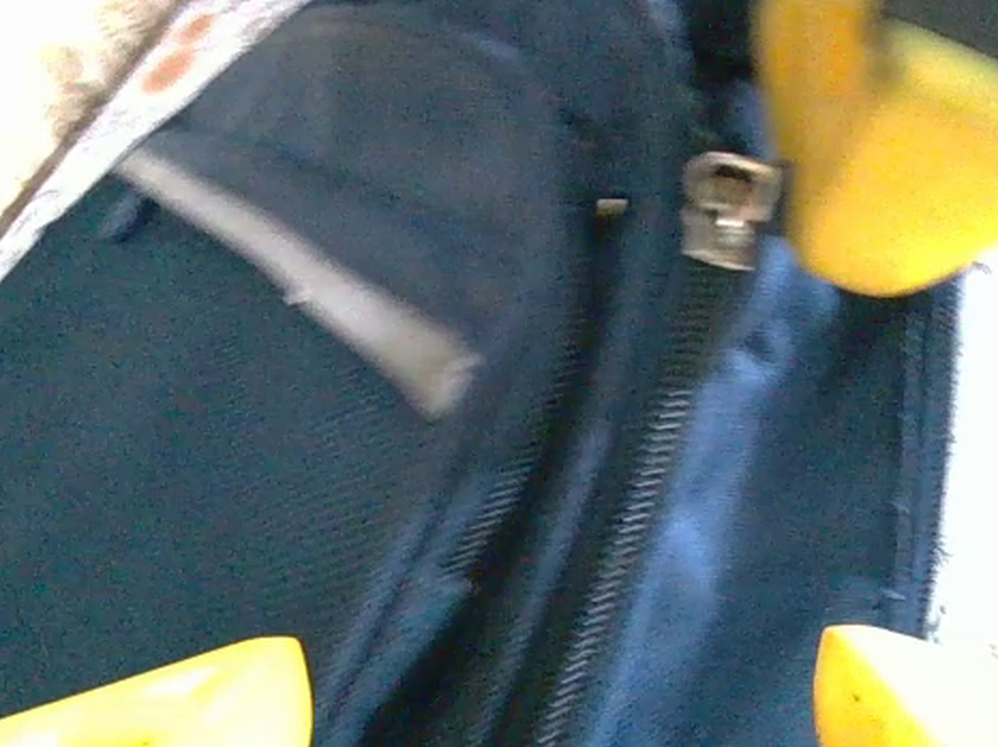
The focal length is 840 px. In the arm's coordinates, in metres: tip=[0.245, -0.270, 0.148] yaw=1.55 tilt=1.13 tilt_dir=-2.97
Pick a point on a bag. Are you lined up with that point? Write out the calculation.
Bag: at (611, 493)
Spot straight below the gripper: (600, 705)
Error right in the image ≈ 0.005 m
Error up in the image ≈ 0.025 m
Image right, in the arm's axes = (cos(yaw), sin(yaw)) = (cos(1.55), sin(1.55)) = (0.021, 1.000)
Image up, in the arm's axes = (-sin(yaw), cos(yaw)) = (-1.000, 0.021)
Move = error right × image right + error up × image up = 0.005 × (0.021, 1.000) + 0.025 × (-1.000, 0.021) = (-0.025, 0.006) m
Target = tip + move = (0.245, -0.270) + (-0.025, 0.006) = (0.220, -0.264) m
Length of the move = √((-0.025)² + 0.006²) = 0.026 m
Lined up (within 0.02 m)? 0.026 ≥ 0.02, so no
